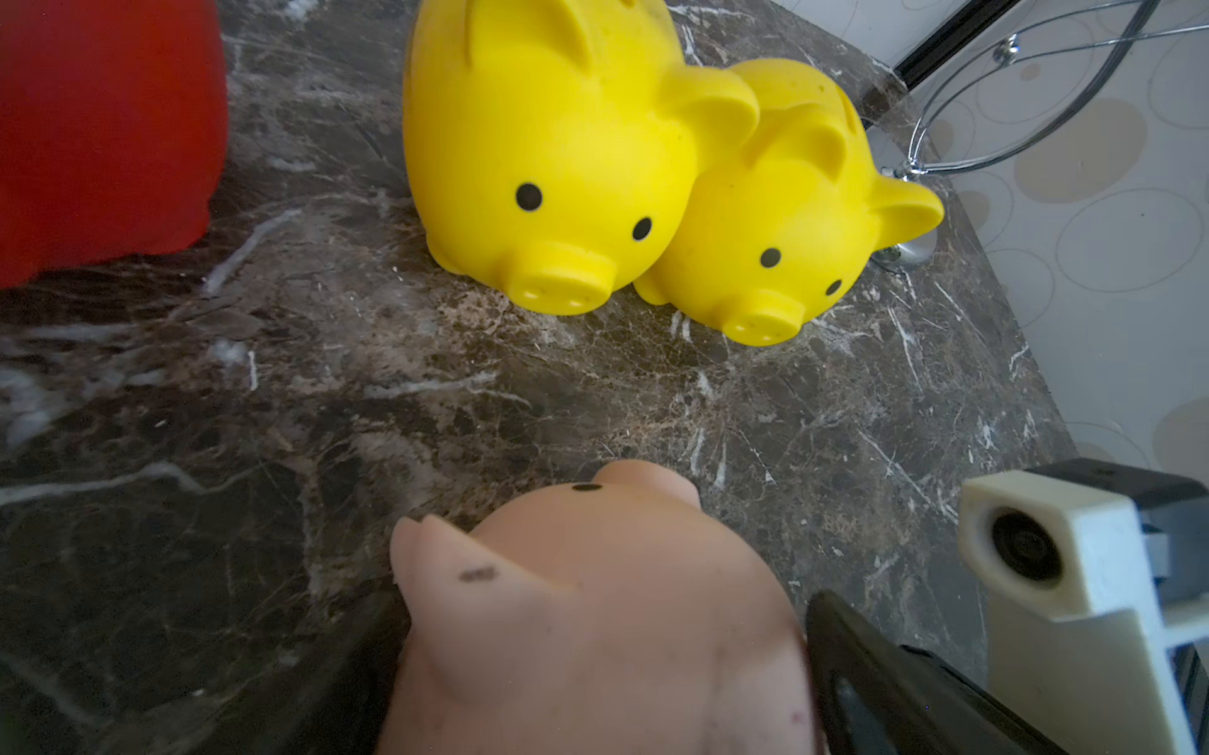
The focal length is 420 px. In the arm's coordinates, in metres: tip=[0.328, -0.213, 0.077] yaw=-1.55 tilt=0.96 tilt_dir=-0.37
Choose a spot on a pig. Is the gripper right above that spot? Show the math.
Pig: at (564, 127)
Spot straight below the gripper: (599, 615)
Offset right in the image ≈ -0.022 m
Offset up in the image ≈ 0.107 m
Image right, in the arm's axes = (cos(yaw), sin(yaw)) = (cos(-1.55), sin(-1.55)) = (0.021, -1.000)
Image up, in the arm's axes = (-sin(yaw), cos(yaw)) = (1.000, 0.021)
Move = offset right * image right + offset up * image up = -0.022 * (0.021, -1.000) + 0.107 * (1.000, 0.021) = (0.107, 0.024) m
New position = tip + move = (0.328, -0.213) + (0.107, 0.024) = (0.435, -0.189) m
Distance to move = sqrt(0.107^2 + 0.024^2) = 0.110 m
Lined up (within 0.02 m)? 0.110 >= 0.02, so no
